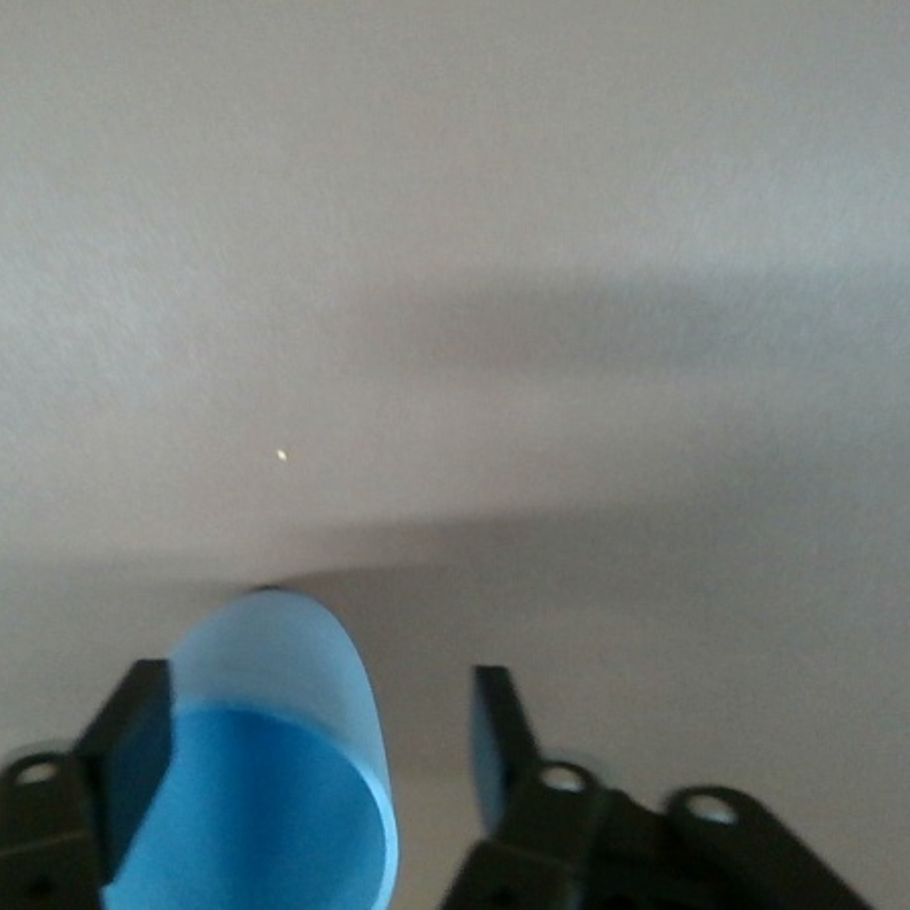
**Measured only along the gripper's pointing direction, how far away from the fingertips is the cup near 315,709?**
24 millimeters ahead.

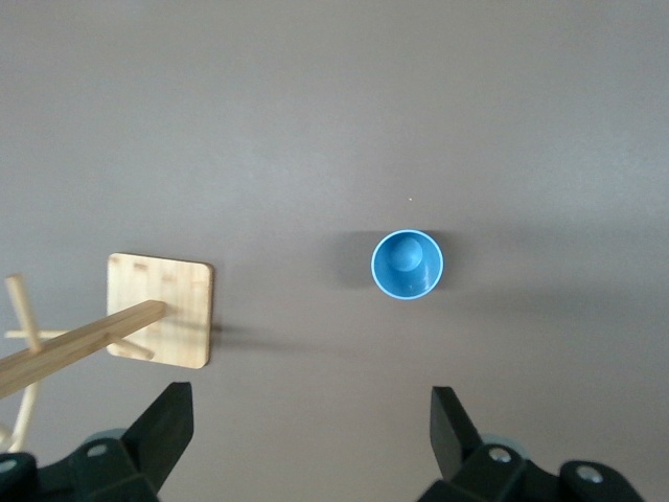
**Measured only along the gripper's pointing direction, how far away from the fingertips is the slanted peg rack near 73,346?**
253 millimeters ahead.

